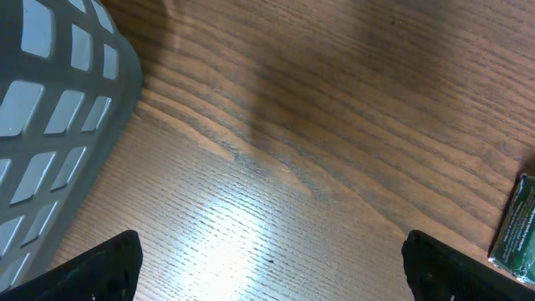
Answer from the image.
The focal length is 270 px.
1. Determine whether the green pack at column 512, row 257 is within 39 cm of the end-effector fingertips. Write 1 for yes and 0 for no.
1
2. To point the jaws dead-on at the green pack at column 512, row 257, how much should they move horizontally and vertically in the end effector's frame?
15.5 cm to the right; 6.4 cm down
